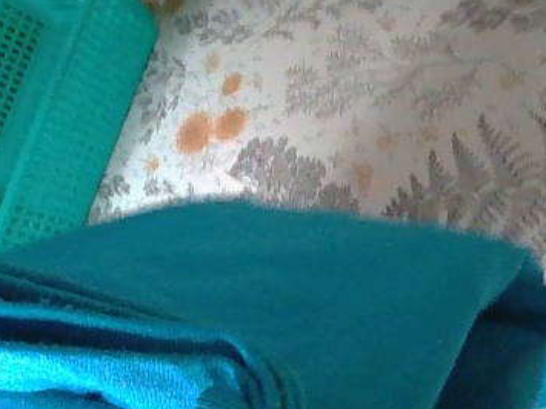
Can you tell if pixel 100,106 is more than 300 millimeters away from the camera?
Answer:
Yes
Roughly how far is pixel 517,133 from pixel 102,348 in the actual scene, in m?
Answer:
0.340
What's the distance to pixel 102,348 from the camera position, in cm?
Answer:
9.7
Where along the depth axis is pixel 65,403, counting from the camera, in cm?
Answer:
10.1
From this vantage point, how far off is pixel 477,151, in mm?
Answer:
388
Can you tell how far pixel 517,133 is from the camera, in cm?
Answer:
37.7
